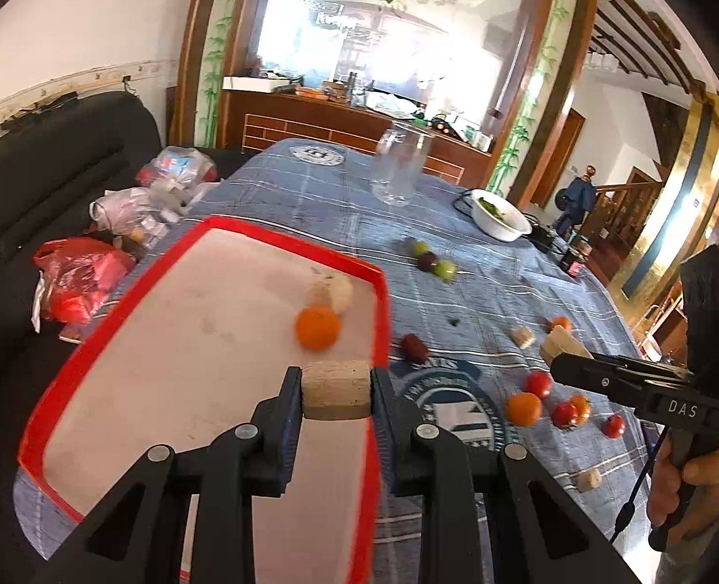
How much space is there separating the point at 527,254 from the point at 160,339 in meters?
0.60

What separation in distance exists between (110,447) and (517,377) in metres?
0.37

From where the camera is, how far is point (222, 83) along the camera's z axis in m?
0.92

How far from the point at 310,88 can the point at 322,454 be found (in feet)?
4.29

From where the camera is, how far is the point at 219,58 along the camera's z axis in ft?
3.16

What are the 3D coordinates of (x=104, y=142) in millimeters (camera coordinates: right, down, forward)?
(-839, -519, 613)

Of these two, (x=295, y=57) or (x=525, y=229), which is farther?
(x=295, y=57)

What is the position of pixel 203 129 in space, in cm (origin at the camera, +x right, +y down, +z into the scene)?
(-78.6, -85.7, 120.9)

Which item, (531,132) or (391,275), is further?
(531,132)

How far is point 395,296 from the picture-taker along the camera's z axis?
0.33m

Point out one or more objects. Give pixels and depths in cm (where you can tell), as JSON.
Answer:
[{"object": "dark red fruit", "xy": [414, 347], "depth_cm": 26.0}, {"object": "red-rimmed tray", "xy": [303, 246], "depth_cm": 30.2}, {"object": "pale chunk", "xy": [340, 292], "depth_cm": 25.1}, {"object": "black sofa", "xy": [39, 176]}]

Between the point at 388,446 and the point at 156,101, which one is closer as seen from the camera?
the point at 388,446

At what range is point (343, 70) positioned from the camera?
108.9 centimetres

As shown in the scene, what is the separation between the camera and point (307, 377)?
0.11 meters

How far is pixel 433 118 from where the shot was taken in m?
1.19

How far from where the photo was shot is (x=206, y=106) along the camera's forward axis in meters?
1.13

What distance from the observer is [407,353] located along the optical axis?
0.26 meters

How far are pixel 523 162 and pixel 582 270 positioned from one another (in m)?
0.91
